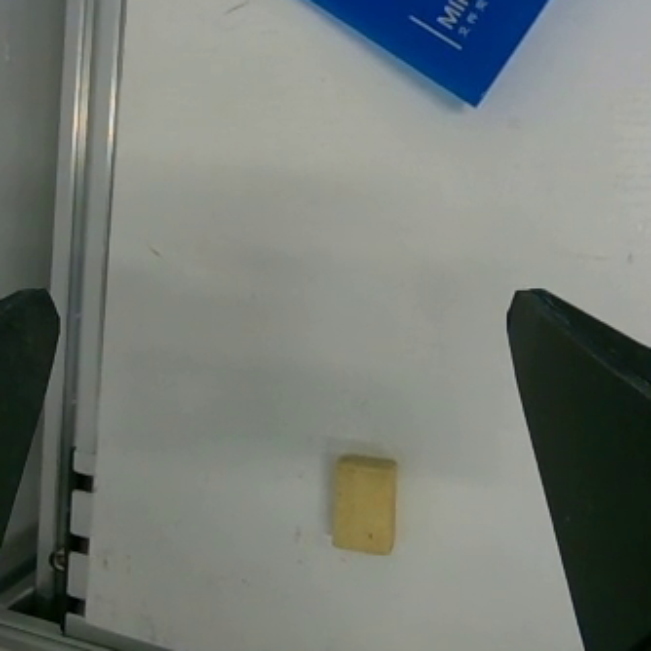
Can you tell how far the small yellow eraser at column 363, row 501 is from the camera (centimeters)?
28 cm.

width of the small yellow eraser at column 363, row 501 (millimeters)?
24 mm.

